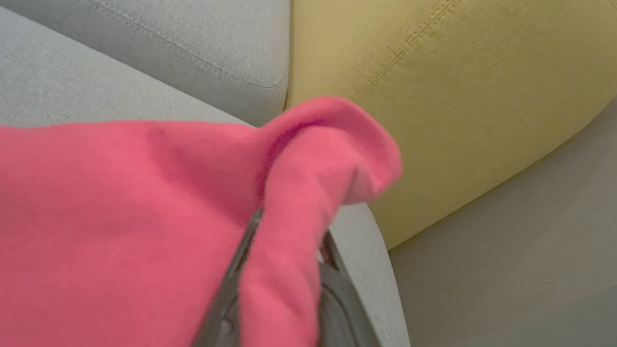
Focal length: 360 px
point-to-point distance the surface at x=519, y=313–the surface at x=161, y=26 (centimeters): 59.3
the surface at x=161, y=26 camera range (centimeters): 42.8
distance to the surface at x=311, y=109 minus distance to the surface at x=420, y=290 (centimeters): -51.6
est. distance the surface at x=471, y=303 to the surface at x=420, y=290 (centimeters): 9.2
